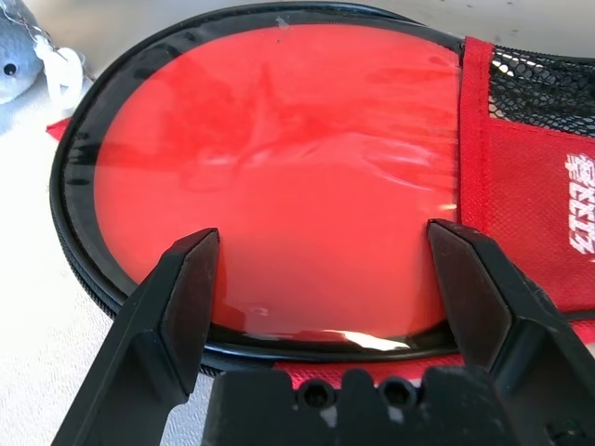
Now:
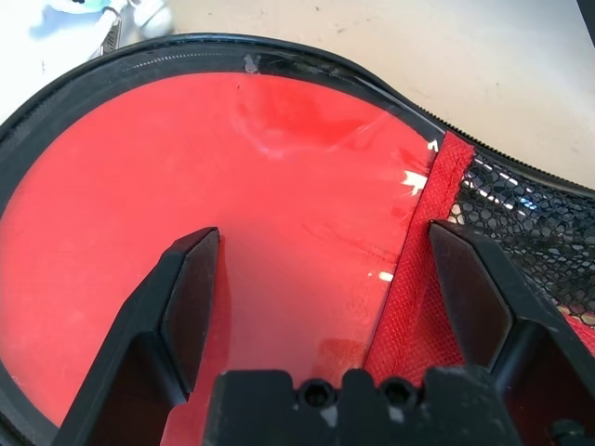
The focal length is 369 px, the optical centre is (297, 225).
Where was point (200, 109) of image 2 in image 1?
out of view
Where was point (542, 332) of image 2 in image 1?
on the gripper
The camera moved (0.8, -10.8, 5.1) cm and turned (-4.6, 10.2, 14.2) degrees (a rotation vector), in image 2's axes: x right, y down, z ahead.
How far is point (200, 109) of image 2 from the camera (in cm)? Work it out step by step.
Match in image 1: out of view, so can't triangulate
Depth ≈ 14.3 cm
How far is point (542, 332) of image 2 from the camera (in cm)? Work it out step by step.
Match in image 1: it moves with the camera, so can't triangulate
Depth ≈ 7.1 cm
